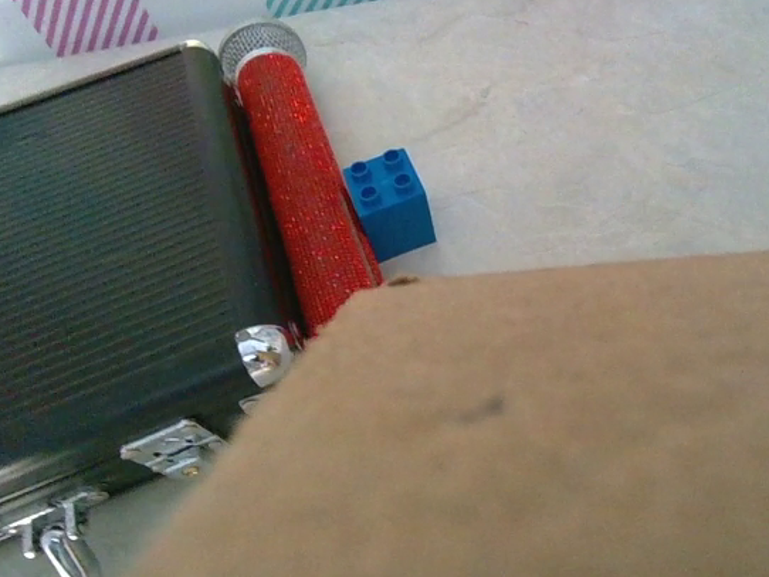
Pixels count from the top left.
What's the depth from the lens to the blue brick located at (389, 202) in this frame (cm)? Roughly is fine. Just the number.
25

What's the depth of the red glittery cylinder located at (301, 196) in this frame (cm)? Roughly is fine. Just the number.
25

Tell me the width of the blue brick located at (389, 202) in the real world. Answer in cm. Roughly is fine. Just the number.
3

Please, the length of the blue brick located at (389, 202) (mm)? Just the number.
47

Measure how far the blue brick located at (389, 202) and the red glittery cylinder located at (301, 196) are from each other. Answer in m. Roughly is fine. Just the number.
0.04

